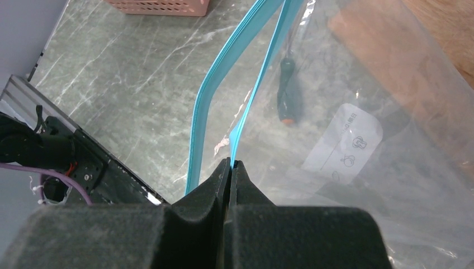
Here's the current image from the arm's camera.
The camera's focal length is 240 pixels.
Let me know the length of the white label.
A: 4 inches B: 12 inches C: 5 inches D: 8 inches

A

